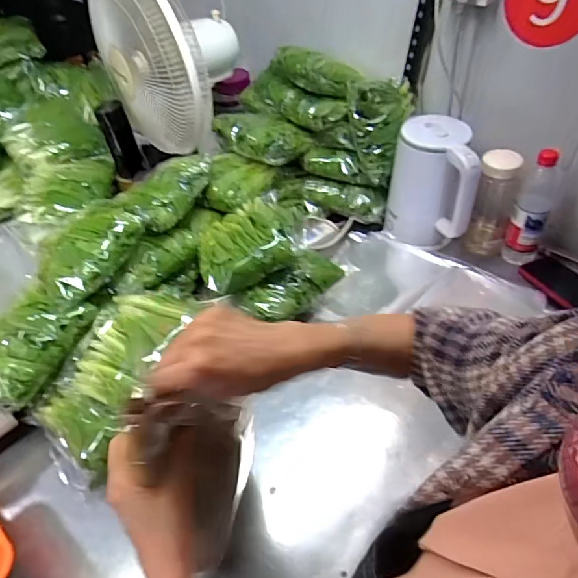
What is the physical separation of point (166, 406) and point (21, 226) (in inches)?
35.81

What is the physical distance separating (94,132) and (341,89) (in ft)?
2.024

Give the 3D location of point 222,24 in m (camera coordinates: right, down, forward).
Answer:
(-0.137, -0.543, 0.963)

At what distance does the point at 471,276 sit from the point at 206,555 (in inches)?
26.29

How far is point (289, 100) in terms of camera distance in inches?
39.10

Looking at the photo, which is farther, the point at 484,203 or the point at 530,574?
the point at 484,203

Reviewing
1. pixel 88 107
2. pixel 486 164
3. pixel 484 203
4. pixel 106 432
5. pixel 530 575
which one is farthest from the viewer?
pixel 88 107

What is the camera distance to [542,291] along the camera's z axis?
857mm

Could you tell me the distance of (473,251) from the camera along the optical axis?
3.087 ft

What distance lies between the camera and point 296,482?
2.131ft

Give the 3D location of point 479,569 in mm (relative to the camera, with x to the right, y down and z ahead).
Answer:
(92, 136, 227)

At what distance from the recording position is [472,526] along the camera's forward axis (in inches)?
9.76

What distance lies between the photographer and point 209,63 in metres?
1.007

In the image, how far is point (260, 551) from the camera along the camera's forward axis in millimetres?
592

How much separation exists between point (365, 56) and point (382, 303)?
892mm

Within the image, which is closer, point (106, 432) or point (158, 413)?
point (158, 413)

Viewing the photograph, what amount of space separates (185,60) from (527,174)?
630 mm

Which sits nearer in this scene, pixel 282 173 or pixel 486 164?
pixel 486 164

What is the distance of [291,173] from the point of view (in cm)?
103.0

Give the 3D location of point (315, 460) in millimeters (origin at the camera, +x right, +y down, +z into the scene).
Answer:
(38, 244, 668)

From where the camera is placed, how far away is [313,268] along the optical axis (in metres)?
0.839

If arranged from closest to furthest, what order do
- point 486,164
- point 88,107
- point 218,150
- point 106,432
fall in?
point 106,432 → point 486,164 → point 218,150 → point 88,107

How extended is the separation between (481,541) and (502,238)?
2.612 feet
